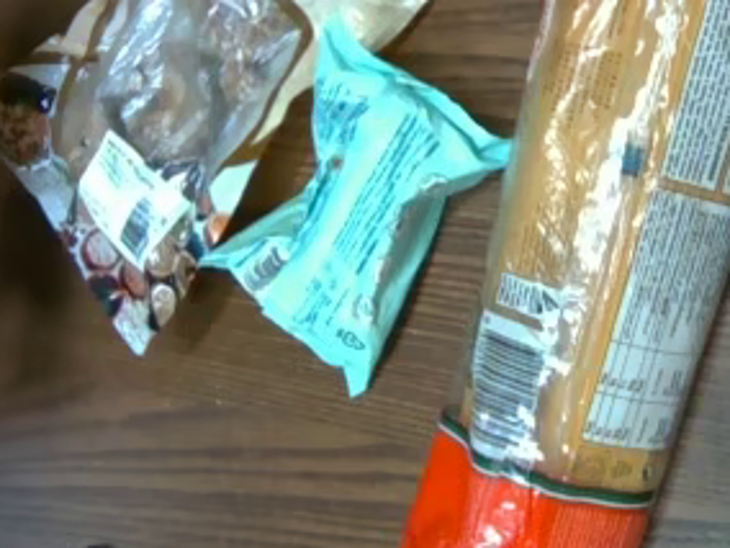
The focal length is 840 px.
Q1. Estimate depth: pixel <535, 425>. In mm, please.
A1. 253 millimeters

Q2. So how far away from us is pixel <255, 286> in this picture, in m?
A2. 0.343 meters

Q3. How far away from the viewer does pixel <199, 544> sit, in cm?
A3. 41.1 centimeters

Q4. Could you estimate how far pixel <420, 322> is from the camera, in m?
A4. 0.333 meters

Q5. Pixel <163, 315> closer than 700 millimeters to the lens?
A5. yes

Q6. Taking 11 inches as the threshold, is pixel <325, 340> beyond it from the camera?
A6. yes

